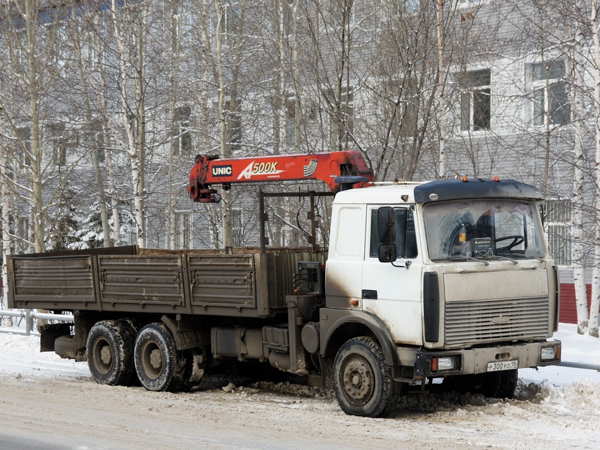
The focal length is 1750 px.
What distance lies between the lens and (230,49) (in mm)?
39678

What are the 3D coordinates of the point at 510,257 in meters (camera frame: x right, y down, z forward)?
(2.27, 0.35, 18.87)

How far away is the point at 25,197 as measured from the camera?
40.4m

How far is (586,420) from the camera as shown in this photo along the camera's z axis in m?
17.6

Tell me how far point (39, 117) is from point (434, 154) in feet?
38.7

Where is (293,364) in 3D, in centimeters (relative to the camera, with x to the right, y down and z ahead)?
(-7, 164, 2044)

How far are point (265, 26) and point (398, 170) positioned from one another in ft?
34.5

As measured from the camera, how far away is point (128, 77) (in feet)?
116

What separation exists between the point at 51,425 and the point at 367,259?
3.86 metres

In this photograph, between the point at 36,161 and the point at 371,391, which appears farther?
the point at 36,161

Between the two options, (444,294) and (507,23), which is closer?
(444,294)

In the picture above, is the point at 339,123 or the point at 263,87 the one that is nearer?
the point at 339,123

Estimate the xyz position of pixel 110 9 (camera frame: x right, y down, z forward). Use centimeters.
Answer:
(-400, -455, 3676)

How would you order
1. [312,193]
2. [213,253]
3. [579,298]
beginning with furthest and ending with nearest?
[579,298], [213,253], [312,193]

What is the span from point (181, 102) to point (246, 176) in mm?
18810

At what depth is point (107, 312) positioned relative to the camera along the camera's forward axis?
2628cm

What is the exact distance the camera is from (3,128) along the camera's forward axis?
41922mm

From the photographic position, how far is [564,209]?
37851mm

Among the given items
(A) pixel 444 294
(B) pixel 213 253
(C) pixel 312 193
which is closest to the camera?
(A) pixel 444 294

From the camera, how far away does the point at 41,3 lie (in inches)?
1710

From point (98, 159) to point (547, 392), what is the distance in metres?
31.6

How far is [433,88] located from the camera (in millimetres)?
29312

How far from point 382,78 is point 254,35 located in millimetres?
9451
